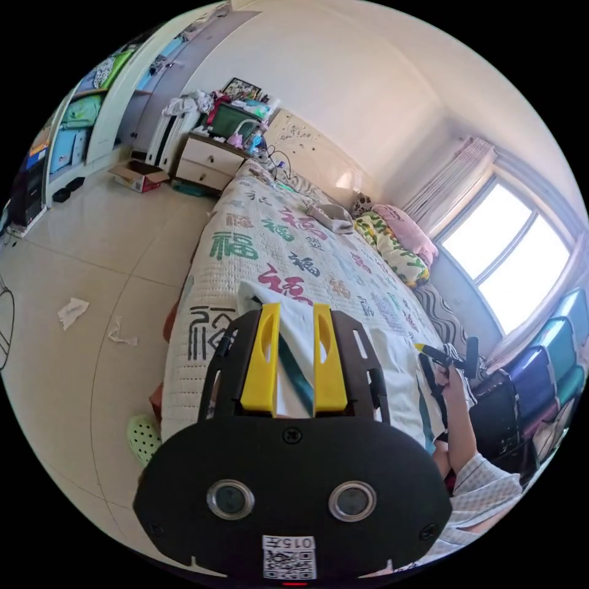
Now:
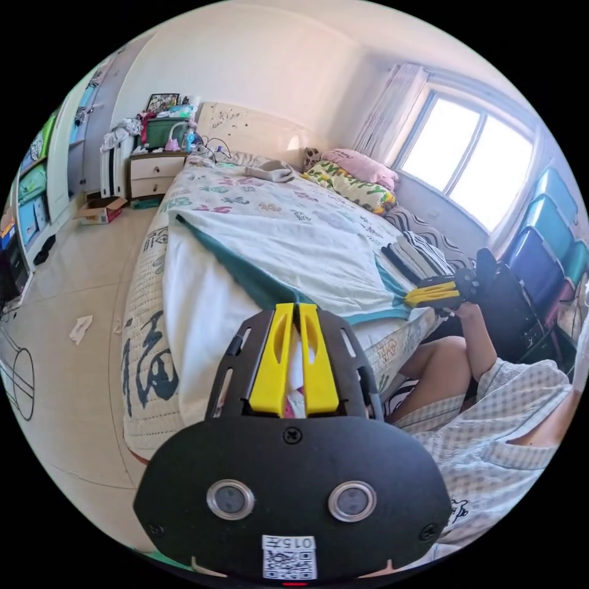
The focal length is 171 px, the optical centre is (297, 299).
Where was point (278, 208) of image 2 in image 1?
[346, 290]
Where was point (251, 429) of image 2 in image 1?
on the gripper
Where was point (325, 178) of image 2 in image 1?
[371, 233]
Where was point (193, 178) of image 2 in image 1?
[253, 198]
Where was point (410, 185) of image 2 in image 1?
[445, 264]
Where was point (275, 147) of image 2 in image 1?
[330, 180]
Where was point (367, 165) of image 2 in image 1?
[414, 235]
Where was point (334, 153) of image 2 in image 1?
[386, 209]
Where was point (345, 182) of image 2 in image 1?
[389, 245]
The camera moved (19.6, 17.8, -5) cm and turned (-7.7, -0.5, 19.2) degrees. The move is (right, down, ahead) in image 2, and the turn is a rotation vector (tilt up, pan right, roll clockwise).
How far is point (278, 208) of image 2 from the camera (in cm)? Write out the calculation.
Same point in image 1: (346, 290)
Lens distortion: too large to triangulate
Estimated depth ~ 55.7 cm
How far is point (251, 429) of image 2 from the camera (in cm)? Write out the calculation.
Same point in image 1: it moves with the camera, so can't triangulate
Estimated depth ~ 4.6 cm
